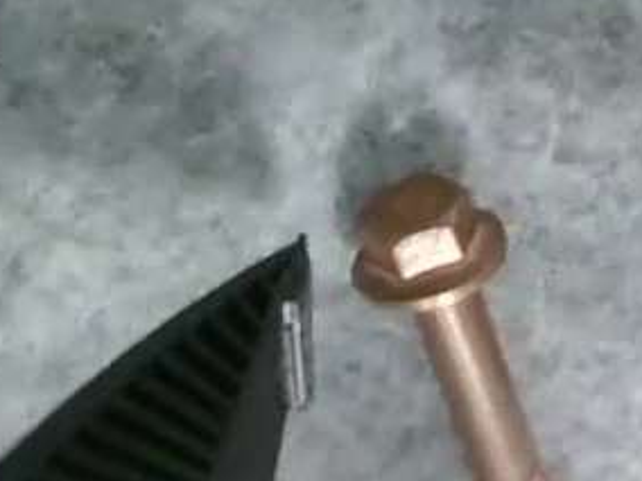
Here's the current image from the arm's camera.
Operator: At what distance from the camera does the spot at pixel 421,308 appear?
Robot: Around 12.9 cm
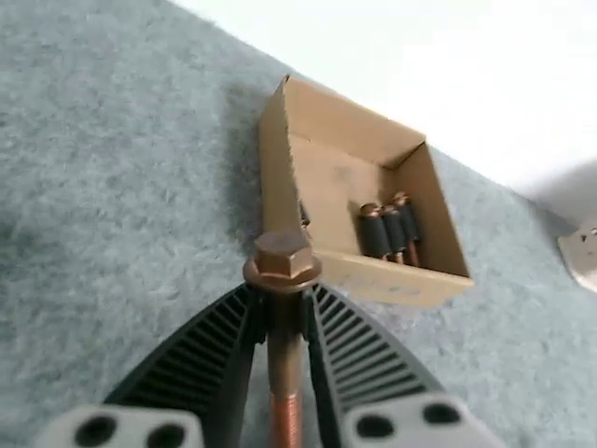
Operator: At what distance from the camera does the spot at pixel 503,70 appear?
Robot: Around 42.8 cm
